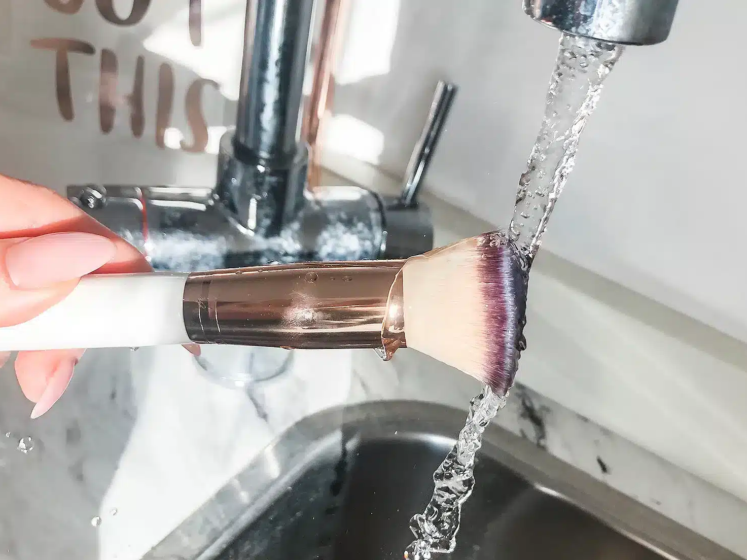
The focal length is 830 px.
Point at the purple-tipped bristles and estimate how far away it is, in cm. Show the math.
Location: (502, 308)
Opposite edges: (500, 231), (502, 393)
Span in pixels = √((502 - 500)² + (393 - 231)²) = 162 px
Actual span ≈ 3.2 cm
Distance from the camera = focal length · actual span / span in pixels = 830 · 3.2 / 162 = 16.4 cm
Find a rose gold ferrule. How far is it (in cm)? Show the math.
Location: (297, 306)
Opposite edges: (182, 308), (401, 304)
Span in pixels = √((401 - 182)² + (308 - 304)²) = 219 px
Actual span ≈ 4.3 cm
Distance from the camera = focal length · actual span / span in pixels = 830 · 4.3 / 219 = 16.3 cm
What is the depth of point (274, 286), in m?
0.164
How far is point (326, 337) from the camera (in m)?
0.164
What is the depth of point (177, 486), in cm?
23.0
